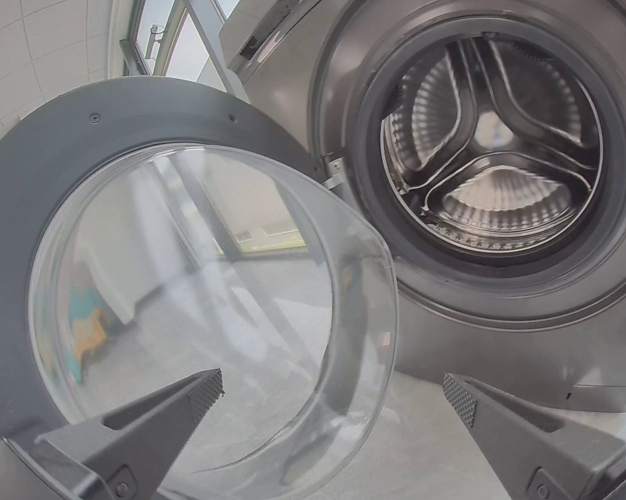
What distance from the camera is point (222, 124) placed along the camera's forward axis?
0.209 metres

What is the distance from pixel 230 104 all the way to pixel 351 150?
0.526 feet

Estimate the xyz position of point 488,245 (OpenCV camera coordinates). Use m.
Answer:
(0.267, -0.008, 0.309)

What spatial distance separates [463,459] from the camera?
291 millimetres

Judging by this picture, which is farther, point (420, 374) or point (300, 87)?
point (420, 374)

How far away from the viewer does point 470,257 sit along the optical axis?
0.310 m

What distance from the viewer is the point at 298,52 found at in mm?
253

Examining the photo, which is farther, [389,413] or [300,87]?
[389,413]

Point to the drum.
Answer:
[491, 144]

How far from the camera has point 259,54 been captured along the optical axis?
287 mm

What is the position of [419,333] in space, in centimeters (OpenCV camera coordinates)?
(19.5, 15.4, 39.8)

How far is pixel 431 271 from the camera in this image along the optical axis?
317 millimetres

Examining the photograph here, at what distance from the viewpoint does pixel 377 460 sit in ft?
1.226

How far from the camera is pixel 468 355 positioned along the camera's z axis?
1.123ft

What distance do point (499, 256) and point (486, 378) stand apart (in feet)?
0.797

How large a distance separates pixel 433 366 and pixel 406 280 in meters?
0.226

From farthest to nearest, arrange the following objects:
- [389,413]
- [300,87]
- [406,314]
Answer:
[389,413]
[406,314]
[300,87]

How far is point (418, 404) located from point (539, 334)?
323 millimetres
